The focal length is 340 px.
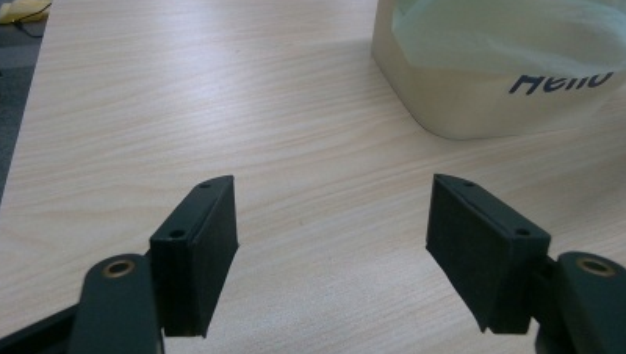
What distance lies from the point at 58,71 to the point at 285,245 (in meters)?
0.23

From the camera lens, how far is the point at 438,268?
165 millimetres

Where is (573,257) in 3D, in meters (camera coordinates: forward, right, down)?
(0.066, 0.050, 0.015)

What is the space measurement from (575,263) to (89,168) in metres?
0.22

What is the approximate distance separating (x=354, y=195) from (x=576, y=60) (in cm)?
11.6

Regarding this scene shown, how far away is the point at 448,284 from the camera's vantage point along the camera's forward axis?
0.526ft

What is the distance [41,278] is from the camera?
14.8cm

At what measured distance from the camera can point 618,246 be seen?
0.18 meters

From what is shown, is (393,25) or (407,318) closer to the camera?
(407,318)

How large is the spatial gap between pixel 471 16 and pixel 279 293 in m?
0.16

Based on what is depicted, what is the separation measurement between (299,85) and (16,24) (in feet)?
6.60

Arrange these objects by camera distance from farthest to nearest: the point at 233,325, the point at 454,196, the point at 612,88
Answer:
the point at 612,88 > the point at 233,325 > the point at 454,196

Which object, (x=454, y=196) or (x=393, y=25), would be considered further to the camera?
(x=393, y=25)

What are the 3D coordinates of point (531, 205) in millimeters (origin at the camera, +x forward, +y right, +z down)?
(196, 125, 17)

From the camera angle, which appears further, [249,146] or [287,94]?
[287,94]

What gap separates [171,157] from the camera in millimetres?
203

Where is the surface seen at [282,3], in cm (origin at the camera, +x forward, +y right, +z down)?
(36.3, -3.3, -18.8)

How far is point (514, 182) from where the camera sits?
0.21m

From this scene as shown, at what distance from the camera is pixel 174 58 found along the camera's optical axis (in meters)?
0.28

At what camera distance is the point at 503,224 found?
7.4 cm

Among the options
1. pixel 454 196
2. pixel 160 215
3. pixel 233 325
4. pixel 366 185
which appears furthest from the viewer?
pixel 366 185

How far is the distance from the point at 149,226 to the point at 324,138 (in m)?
0.12

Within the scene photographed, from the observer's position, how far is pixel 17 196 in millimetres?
175
